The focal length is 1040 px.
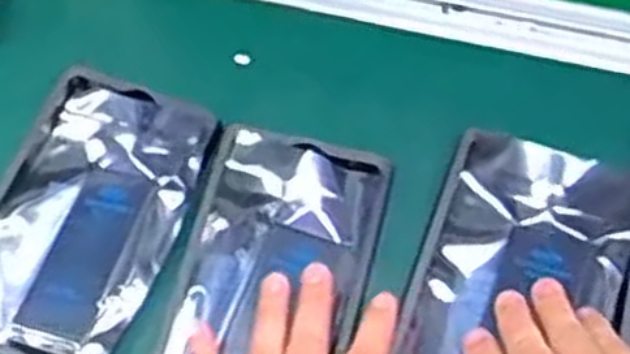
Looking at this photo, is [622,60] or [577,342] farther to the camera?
[622,60]

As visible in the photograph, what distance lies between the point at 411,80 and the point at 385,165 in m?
0.06

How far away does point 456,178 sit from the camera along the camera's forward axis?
53.9 cm

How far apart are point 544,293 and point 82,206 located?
0.24 metres

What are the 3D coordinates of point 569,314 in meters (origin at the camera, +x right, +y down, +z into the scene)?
(0.120, 0.065, 0.488)

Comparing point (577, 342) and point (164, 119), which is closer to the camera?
point (577, 342)

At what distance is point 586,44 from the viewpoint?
1.946ft

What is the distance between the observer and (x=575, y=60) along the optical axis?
0.60 meters

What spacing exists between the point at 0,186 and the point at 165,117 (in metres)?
0.09

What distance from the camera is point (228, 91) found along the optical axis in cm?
59.5

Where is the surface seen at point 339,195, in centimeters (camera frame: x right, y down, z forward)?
(1.3, 1.0, 54.7)

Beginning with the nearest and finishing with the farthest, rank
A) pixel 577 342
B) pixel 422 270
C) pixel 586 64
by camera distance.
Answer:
pixel 577 342, pixel 422 270, pixel 586 64

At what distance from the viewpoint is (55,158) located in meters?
0.56

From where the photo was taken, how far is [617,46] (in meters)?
0.59

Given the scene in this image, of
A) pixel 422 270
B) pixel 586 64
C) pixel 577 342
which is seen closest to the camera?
pixel 577 342

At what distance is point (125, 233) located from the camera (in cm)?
53.5

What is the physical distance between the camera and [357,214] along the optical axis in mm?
544

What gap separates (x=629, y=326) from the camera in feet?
1.70

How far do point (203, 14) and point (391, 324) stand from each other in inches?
9.09

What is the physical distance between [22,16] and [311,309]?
250mm

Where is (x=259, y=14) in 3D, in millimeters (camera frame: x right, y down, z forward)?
(-32, -95, 611)

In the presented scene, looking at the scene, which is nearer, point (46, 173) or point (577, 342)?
point (577, 342)

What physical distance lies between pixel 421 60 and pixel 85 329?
0.764ft
